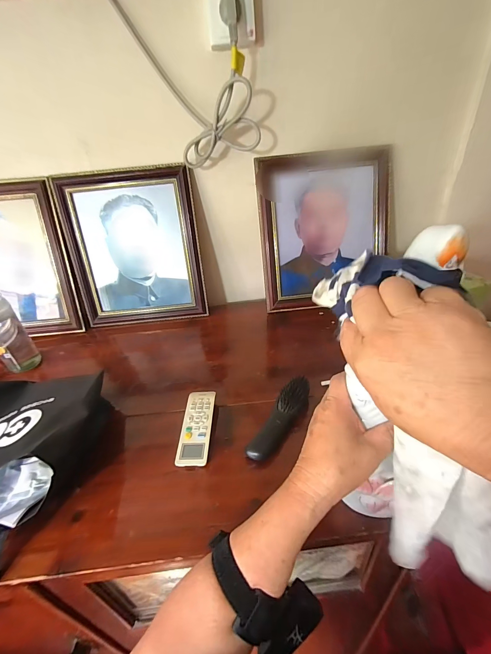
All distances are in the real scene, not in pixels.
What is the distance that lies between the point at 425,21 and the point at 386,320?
33.48 inches

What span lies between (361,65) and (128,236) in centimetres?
70.3

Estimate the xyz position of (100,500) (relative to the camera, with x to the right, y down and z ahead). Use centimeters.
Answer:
(-20.1, 24.2, 40.4)

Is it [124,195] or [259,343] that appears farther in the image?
[259,343]

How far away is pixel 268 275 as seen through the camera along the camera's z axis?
75.9 cm

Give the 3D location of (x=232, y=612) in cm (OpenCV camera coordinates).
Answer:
(-1.1, 24.2, 24.5)

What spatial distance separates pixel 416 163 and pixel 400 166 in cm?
3.5

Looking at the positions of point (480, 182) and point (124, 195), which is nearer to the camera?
point (124, 195)

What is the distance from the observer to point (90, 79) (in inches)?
23.47

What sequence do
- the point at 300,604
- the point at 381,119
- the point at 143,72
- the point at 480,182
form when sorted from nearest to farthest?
the point at 300,604 < the point at 143,72 < the point at 381,119 < the point at 480,182

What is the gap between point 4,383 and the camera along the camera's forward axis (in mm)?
514

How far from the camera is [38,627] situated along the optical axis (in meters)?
0.86

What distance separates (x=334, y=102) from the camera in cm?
74.2

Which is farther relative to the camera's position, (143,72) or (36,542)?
(143,72)

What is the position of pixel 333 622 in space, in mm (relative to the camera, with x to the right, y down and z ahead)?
(297, 994, 977)

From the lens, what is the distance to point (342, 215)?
73.9 cm

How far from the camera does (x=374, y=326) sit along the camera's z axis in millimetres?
192

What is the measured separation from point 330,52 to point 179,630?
3.457ft

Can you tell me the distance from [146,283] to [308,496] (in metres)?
0.66

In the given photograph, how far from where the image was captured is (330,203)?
2.391ft

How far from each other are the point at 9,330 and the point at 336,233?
2.609 ft

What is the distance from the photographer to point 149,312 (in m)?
0.81

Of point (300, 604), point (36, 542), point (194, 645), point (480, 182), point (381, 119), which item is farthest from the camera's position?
point (480, 182)
